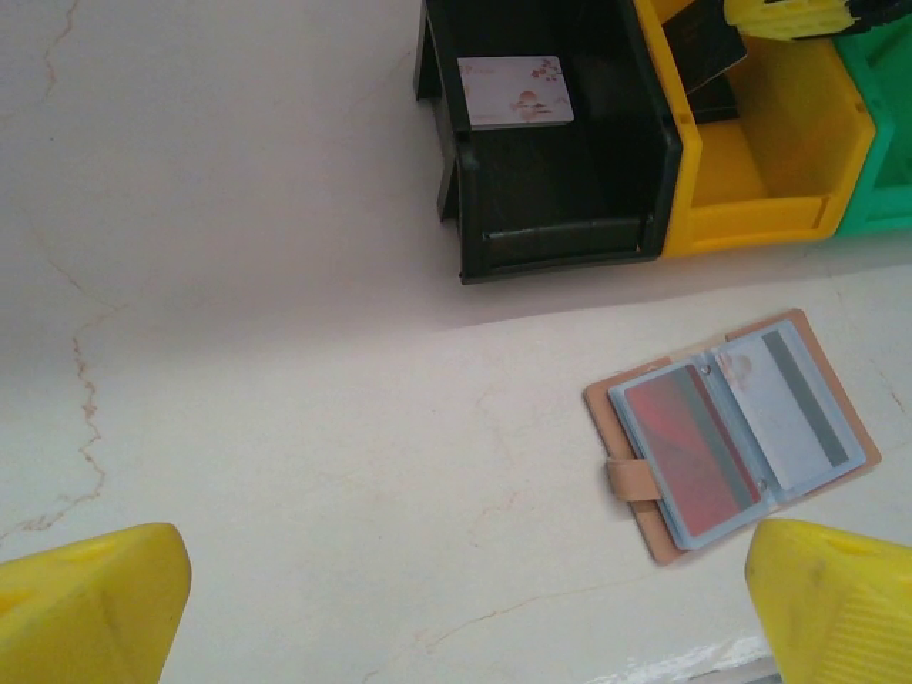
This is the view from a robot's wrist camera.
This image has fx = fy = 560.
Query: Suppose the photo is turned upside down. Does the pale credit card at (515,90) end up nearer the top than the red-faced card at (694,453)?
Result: No
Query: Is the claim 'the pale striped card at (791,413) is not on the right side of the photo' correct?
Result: No
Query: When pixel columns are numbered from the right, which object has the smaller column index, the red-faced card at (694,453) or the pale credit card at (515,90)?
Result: The red-faced card
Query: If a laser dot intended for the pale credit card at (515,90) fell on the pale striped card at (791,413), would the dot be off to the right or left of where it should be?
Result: Right
